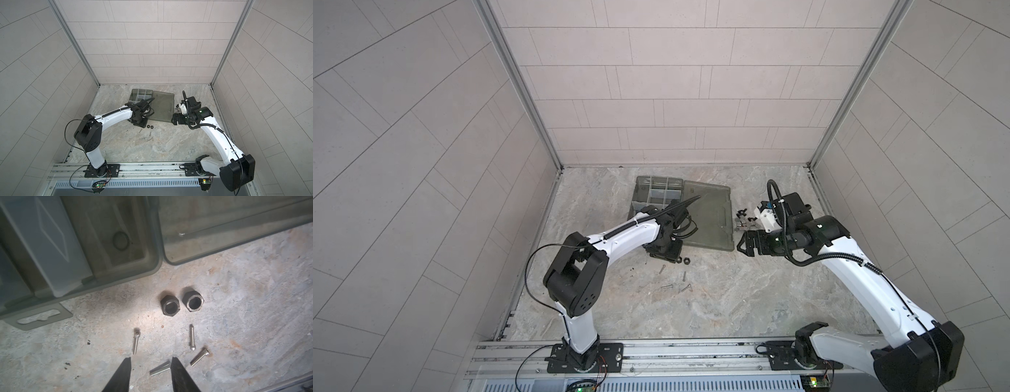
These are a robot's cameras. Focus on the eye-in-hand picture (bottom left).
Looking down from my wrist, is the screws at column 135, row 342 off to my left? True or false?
true

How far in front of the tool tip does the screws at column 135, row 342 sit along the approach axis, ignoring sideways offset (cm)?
around 4.9 cm

